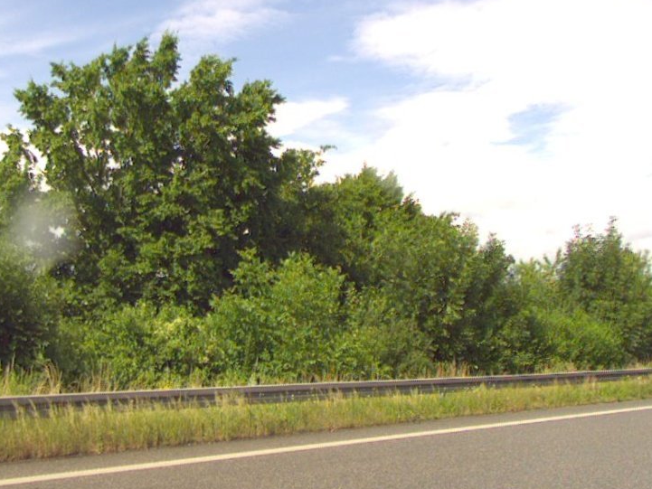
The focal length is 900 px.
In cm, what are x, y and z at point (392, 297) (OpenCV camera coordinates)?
(179, 145, 2603)

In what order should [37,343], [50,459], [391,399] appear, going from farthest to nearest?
1. [391,399]
2. [37,343]
3. [50,459]

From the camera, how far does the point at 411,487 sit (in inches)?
360

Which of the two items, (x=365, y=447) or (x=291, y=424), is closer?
(x=365, y=447)

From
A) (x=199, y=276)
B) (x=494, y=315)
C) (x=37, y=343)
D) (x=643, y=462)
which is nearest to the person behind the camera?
(x=643, y=462)

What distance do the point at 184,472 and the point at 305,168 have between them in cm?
2126

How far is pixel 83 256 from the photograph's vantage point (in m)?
25.4

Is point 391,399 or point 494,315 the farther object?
point 494,315

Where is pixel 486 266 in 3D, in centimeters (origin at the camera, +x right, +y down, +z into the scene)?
(489, 73, 3034)

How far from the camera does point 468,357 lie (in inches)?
1066

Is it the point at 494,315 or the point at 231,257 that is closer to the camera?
the point at 231,257

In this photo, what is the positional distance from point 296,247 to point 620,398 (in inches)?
362

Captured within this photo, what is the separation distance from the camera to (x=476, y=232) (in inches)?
1101

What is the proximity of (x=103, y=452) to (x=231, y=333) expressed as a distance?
851 cm

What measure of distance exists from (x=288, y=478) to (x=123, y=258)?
51.8 ft

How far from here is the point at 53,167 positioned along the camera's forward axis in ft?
77.9

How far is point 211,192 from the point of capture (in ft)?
80.5

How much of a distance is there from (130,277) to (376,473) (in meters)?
17.9

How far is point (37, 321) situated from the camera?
1485cm

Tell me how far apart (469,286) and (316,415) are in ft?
41.5

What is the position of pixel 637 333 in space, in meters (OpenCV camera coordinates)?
(10.91, 3.23, 35.50)

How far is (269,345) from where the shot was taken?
2048 cm

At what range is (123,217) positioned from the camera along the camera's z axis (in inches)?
976
